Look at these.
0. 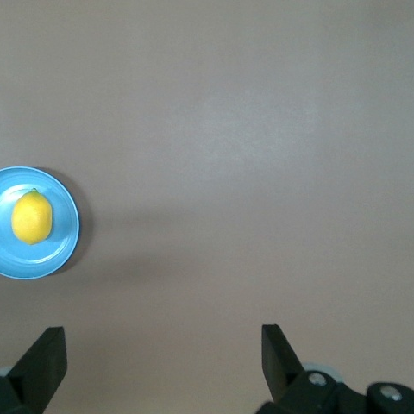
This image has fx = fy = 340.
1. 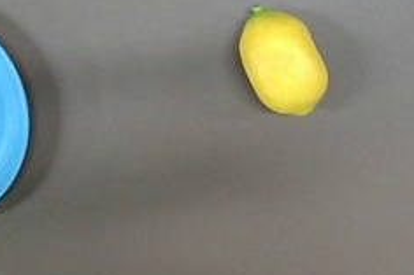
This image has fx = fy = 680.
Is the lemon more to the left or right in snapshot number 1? Right.
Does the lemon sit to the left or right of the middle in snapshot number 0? Left.
